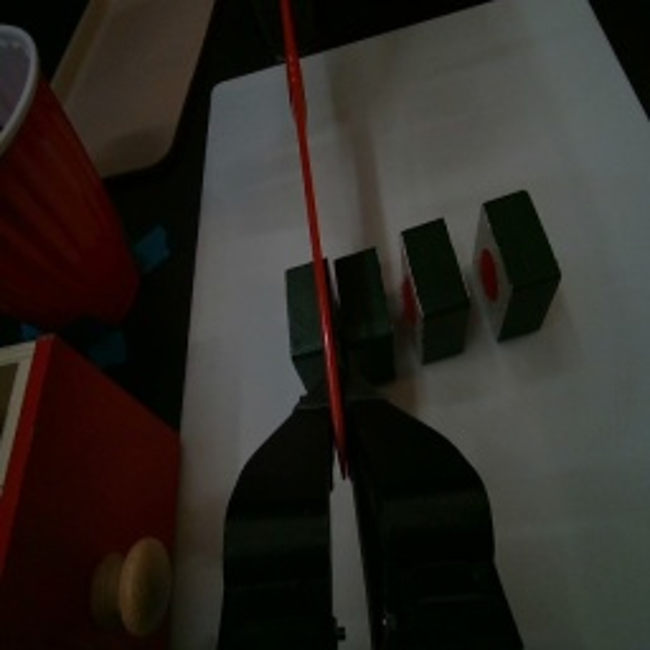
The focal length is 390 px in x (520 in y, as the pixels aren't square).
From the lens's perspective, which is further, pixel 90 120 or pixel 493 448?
pixel 90 120

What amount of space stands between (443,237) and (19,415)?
6.47 inches

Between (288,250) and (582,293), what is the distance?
0.531 feet

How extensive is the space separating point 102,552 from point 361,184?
0.657 ft

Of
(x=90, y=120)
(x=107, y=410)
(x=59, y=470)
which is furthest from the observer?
(x=90, y=120)

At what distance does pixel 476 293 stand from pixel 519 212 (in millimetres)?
43

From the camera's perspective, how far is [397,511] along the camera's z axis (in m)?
0.07

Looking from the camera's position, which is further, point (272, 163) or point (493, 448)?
point (272, 163)

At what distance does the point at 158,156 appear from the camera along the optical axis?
0.30m

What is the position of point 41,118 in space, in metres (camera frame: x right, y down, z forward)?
(-0.132, -0.072, 0.179)

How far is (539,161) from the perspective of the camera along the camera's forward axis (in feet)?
0.75

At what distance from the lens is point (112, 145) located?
32.7 centimetres

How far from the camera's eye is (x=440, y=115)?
0.853ft

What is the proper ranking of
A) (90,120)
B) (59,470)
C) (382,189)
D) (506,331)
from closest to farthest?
(59,470)
(506,331)
(382,189)
(90,120)

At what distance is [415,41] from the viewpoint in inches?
11.66

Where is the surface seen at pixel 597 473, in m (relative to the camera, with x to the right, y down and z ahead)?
(0.112, 0.045, 0.159)

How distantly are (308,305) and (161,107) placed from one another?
24.3 centimetres

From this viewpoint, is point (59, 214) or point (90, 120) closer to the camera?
point (59, 214)

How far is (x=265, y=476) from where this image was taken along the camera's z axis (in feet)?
0.26

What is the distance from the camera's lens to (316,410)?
0.11 metres

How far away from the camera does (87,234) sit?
0.21m

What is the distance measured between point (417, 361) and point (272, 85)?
21.9 cm

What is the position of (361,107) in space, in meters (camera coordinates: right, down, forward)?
(0.025, -0.118, 0.281)
